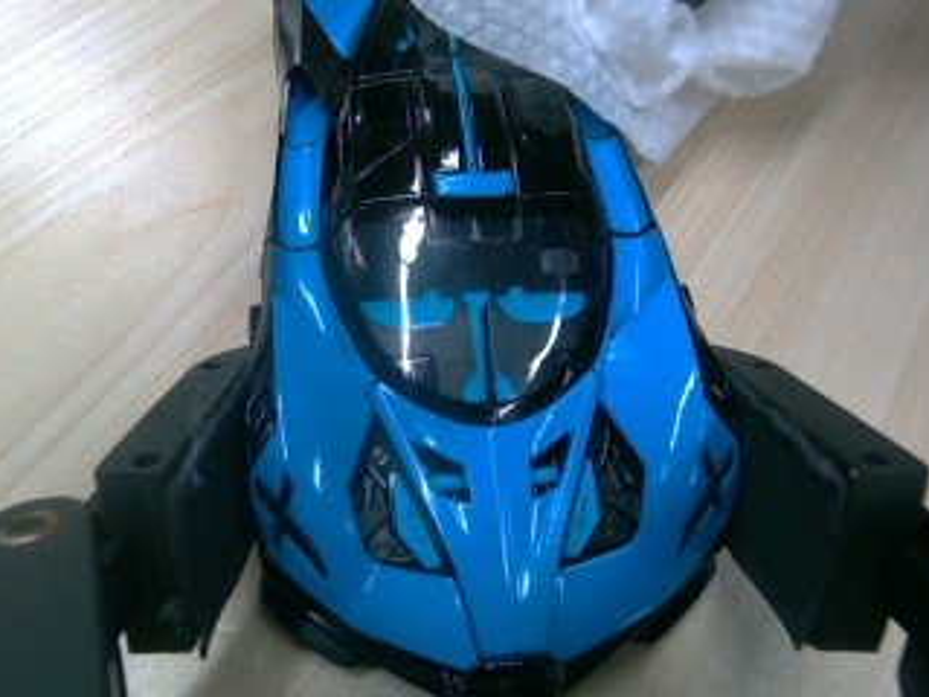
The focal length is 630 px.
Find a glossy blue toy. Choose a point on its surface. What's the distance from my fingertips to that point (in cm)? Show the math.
Where the fingertips would meet: pixel (472, 390), depth ≈ 11.4 cm
Glossy blue toy: pixel (492, 457), depth ≈ 8.3 cm
Ahead = object depth - fingertip depth = 8.3 - 11.4 = -3.1 cm
Right of the fingertips ≈ 0.0 cm
Down from the fingertips ≈ 0.7 cm
Straight-line distance = √(ahead² + right² + down²) = √((-3.1)² + 0.0² + 0.7²) = 3.2 cm
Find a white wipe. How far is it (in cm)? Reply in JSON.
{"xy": [645, 56], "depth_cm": 11.6}
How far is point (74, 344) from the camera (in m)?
0.118
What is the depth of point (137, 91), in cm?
15.4
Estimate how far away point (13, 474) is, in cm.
10.5
